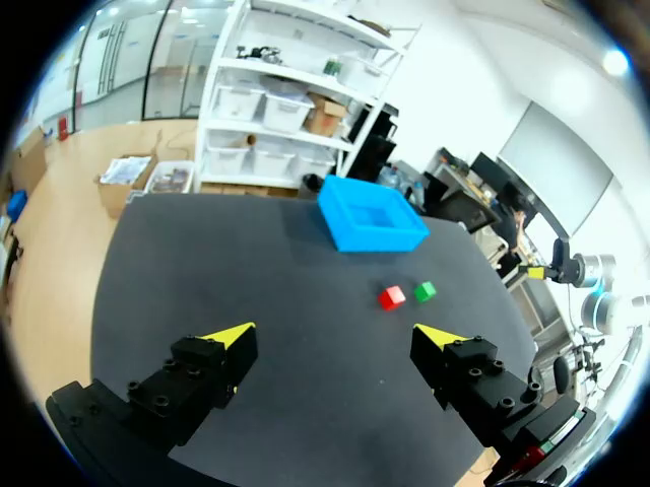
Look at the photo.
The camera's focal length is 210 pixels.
(1) Looking at this photo, would you say pixel (331, 64) is nearer to the camera than pixel (485, 300)?
Solution: no
(2) Compute the norm of the vector from pixel (331, 64) to pixel (482, 232). (in centimetres)
Solution: 181.7
(3) Has pixel (208, 109) got more than 200 cm of space between it and the camera?
Solution: no
(4) What's the camera's distance to pixel (482, 232) (centimetres)?
Solution: 157.6
(5) So how far is pixel (494, 236) from pixel (380, 223) (centimetres)?
Solution: 158.2
